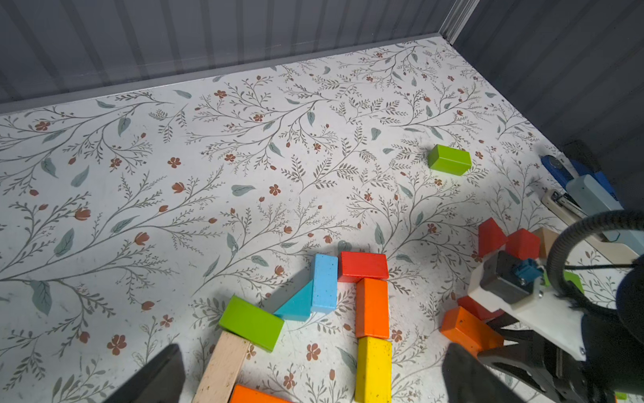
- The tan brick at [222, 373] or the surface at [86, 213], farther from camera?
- the surface at [86, 213]
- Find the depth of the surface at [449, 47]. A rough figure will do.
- 70cm
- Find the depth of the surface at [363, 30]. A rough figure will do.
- 62cm
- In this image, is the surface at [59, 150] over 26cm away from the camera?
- yes
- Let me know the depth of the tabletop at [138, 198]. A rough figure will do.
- 32cm
